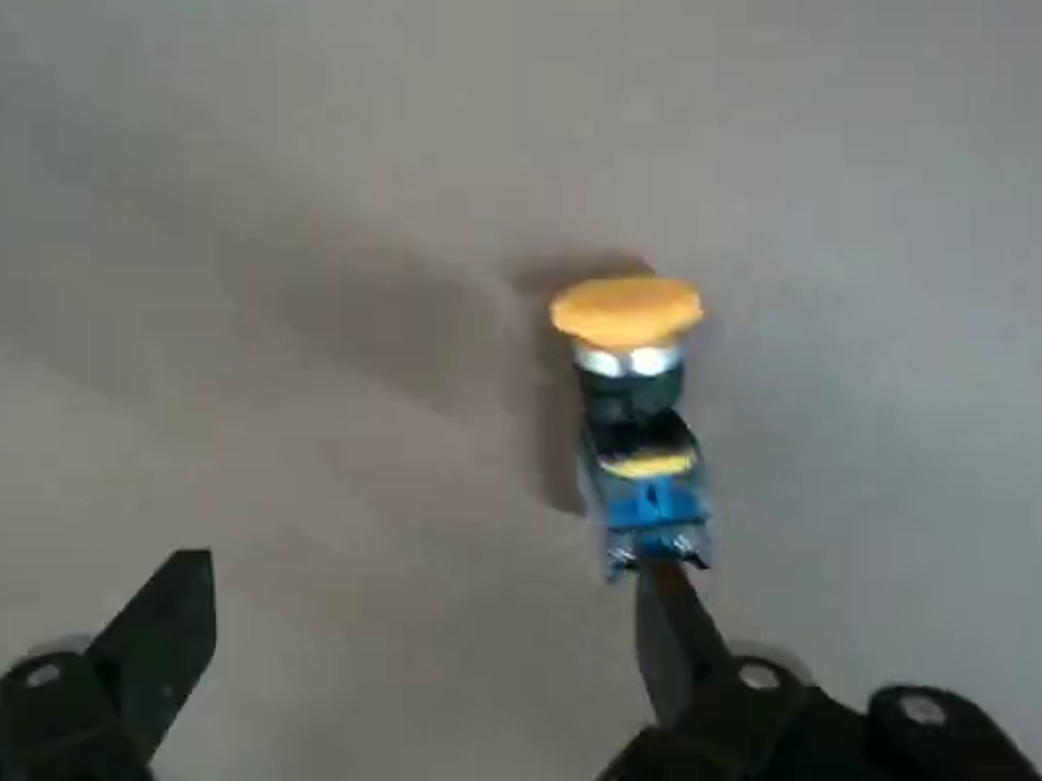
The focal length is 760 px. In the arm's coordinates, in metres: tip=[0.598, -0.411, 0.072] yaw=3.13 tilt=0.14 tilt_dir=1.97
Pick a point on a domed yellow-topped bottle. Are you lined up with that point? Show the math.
Domed yellow-topped bottle: pixel (636, 416)
Going straight down, the gripper lands at: (433, 427)
Error right in the picture ≈ 0.055 m
Error up in the picture ≈ 0.011 m
Picture right, in the arm's axes = (cos(yaw), sin(yaw)) = (cos(3.13), sin(3.13)) = (-1.000, 0.012)
Picture up, in the arm's axes = (-sin(yaw), cos(yaw)) = (-0.012, -1.000)
Move = error right × picture right + error up × picture up = 0.055 × (-1.000, 0.012) + 0.011 × (-0.012, -1.000) = (-0.055, -0.010) m
New position = tip + move = (0.598, -0.411) + (-0.055, -0.010) = (0.543, -0.421) m
Distance to move = √((-0.055)² + (-0.010)²) = 0.056 m
Lined up (within 0.02 m)? 0.056 ≥ 0.02, so no
